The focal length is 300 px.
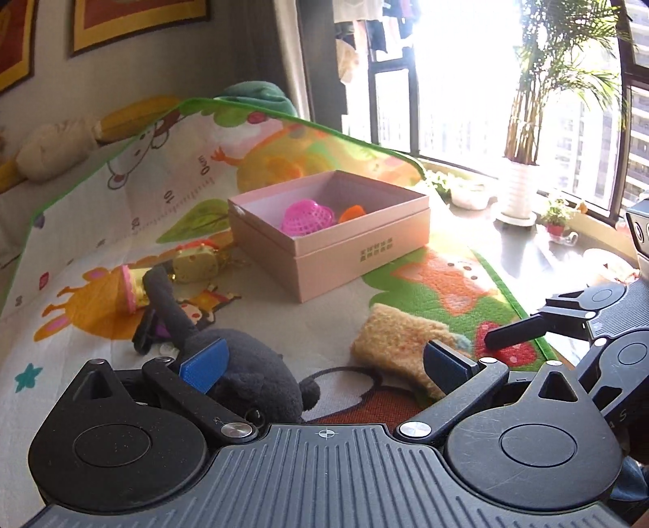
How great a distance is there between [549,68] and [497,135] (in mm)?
939

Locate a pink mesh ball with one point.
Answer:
(305, 218)

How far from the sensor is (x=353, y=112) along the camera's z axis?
3467 mm

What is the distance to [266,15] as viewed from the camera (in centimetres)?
72.5

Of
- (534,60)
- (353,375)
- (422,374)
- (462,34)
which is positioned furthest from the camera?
(462,34)

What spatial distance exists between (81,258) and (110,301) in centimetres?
32.4

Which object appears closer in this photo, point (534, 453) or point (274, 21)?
point (534, 453)

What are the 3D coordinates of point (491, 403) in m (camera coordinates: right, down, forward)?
(0.052, 0.042, 0.078)

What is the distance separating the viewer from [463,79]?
2051mm

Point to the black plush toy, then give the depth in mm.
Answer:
(248,377), 127 mm

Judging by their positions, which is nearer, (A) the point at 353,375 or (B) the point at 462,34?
(A) the point at 353,375

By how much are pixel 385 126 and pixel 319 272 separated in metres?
3.335

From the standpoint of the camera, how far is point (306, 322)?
0.276 metres

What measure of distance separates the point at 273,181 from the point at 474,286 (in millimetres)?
411

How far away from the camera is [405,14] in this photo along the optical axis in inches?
58.86

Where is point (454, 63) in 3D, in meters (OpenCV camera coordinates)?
(1.121, -1.779, 2.021)

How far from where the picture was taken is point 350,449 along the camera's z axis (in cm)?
5.5

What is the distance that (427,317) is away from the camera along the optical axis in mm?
268

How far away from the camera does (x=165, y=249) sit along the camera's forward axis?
0.441 metres
